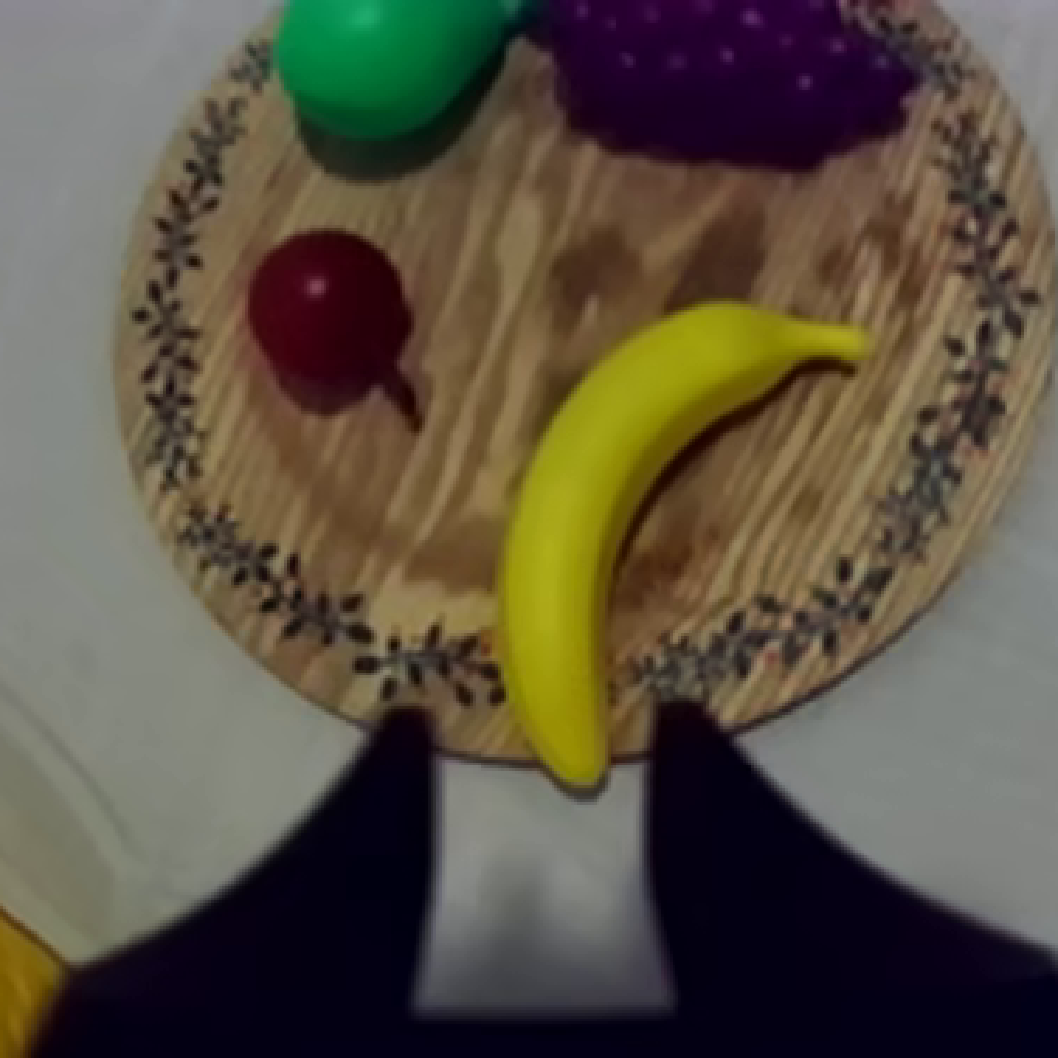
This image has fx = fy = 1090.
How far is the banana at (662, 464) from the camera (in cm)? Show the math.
Actual span ≈ 14.0 cm
Edge pixels: (510, 704), (762, 307)
Apparent span = √((762 − 510)² + (704 − 307)²) = 470 px
Depth = focal length × actual span ÷ apparent span = 1090 × 14.0 ÷ 470 = 32.5 cm
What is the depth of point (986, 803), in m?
0.30
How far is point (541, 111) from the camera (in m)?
0.38
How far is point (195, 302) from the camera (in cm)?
38.5
